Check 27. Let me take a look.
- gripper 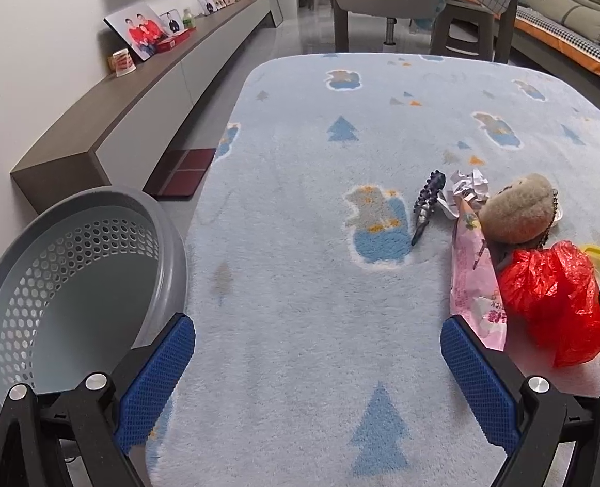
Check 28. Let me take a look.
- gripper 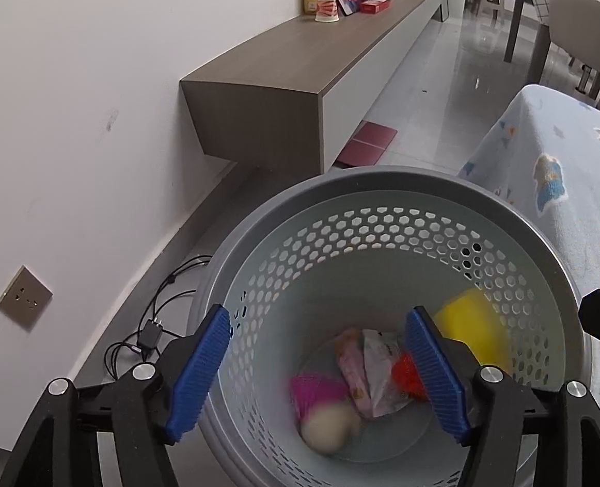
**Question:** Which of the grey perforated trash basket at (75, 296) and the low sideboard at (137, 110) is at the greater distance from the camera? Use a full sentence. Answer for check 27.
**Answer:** Measured from the camera, the farther of the grey perforated trash basket at (75, 296) and the low sideboard at (137, 110) is the low sideboard.

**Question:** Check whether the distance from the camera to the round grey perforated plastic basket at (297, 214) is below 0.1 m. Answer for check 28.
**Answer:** No

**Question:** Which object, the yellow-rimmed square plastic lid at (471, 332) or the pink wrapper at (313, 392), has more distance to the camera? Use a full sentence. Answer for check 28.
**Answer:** Checking the yellow-rimmed square plastic lid at (471, 332) against the pink wrapper at (313, 392), the farther from the camera turns out to be the pink wrapper.

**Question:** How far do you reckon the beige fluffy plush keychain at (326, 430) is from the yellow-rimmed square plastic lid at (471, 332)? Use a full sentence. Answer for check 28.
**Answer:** The Euclidean distance from the beige fluffy plush keychain at (326, 430) to the yellow-rimmed square plastic lid at (471, 332) measures 0.191 m.

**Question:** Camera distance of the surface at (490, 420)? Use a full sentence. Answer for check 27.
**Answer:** In camera coordinates, the surface at (490, 420) has a depth of 0.066 m.

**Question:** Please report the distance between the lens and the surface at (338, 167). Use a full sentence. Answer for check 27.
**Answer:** Relative to the camera, the surface at (338, 167) sits at a depth of 0.295 m.

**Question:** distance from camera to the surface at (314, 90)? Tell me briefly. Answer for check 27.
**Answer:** The surface at (314, 90) is at a depth of 0.414 m.

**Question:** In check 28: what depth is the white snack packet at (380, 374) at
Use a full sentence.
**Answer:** The white snack packet at (380, 374) is at a depth of 0.339 m.

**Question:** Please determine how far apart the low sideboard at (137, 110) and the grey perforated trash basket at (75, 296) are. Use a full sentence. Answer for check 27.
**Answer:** Going straight from the low sideboard at (137, 110) to the grey perforated trash basket at (75, 296) covers 0.528 m.

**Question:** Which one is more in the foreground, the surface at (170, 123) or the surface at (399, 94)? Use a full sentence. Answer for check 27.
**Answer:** Comparing the surface at (170, 123) and the surface at (399, 94), the smaller distance from the camera belongs to the surface at (399, 94).

